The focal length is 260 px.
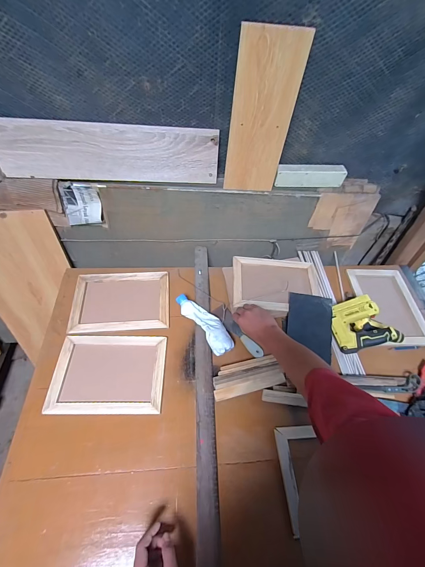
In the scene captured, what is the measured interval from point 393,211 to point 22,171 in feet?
4.252

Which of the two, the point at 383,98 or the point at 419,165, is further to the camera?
the point at 419,165

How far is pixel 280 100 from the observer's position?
629mm

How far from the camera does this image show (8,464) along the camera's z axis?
578mm

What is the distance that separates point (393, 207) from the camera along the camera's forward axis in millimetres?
996

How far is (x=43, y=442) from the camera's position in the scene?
0.602m

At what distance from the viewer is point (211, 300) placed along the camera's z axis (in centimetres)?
85.2

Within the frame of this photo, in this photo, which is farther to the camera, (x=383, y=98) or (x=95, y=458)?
(x=383, y=98)

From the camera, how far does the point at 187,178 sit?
31.60 inches

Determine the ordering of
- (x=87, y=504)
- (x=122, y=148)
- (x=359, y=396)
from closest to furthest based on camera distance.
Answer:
(x=359, y=396)
(x=87, y=504)
(x=122, y=148)

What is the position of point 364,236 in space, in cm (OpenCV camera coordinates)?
(65.5, -20.1, 110.0)

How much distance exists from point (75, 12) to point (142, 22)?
0.429 feet

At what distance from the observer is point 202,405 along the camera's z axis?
2.177ft

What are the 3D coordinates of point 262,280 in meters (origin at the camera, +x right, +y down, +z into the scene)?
(0.174, -0.012, 0.880)

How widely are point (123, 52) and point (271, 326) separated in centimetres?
71.7

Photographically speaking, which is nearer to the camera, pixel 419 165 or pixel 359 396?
pixel 359 396

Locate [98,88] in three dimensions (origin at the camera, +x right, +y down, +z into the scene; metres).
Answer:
(-0.284, -0.484, 0.634)

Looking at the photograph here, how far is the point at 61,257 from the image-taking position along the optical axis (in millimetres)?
946

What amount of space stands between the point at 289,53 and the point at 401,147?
48.3cm

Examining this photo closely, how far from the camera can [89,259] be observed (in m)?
0.972

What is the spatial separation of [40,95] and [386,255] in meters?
1.320

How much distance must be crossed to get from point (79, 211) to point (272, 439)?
0.886 m

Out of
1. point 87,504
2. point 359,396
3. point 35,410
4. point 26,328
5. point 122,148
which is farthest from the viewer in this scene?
point 26,328
